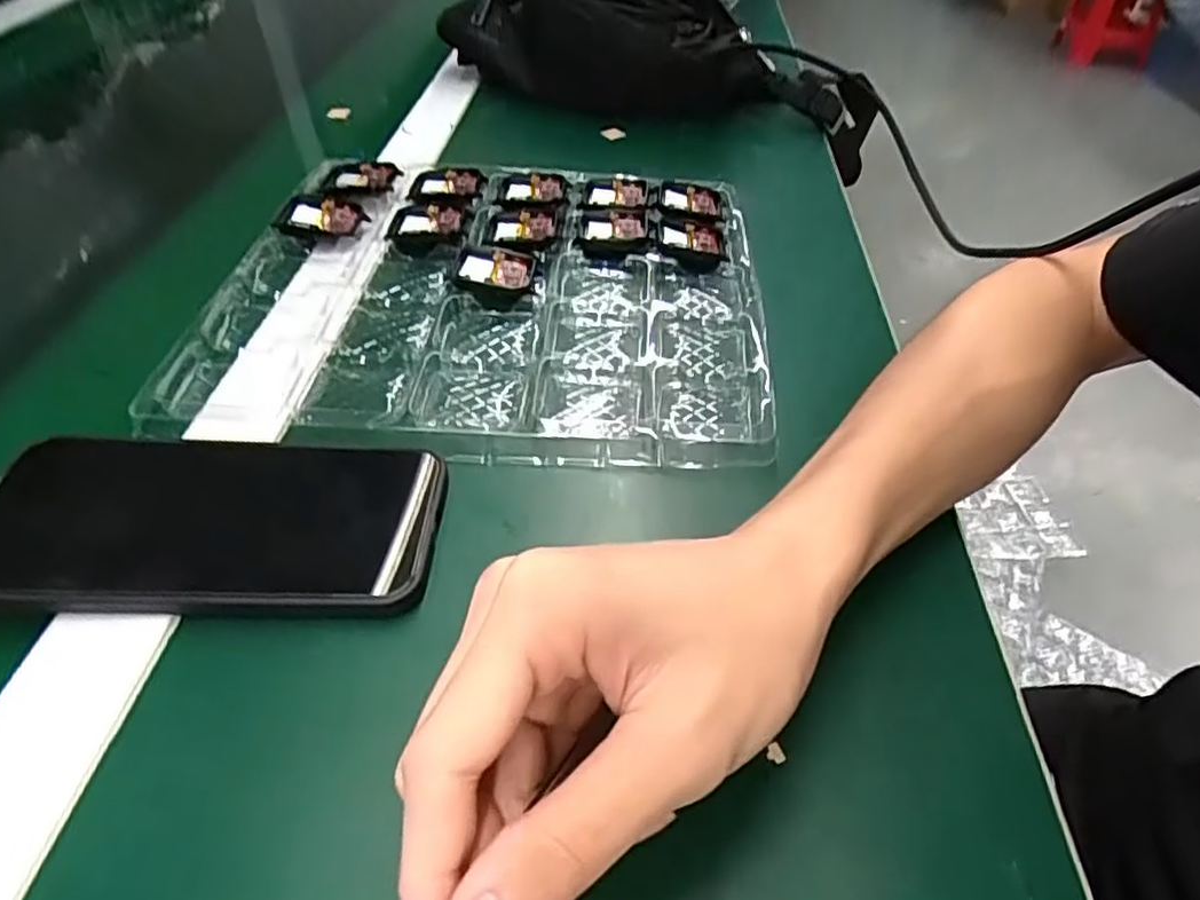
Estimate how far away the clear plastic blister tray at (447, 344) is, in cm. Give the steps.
Endpoints: (131, 401), (770, 348)
Real span ≈ 35.5 cm
Span in pixels = √((770 − 131)² + (401 − 348)²) = 641 px
Focal length ≈ 750 px
Depth = focal length × real span / span in pixels = 750 × 35.5 / 641 = 41.5 cm
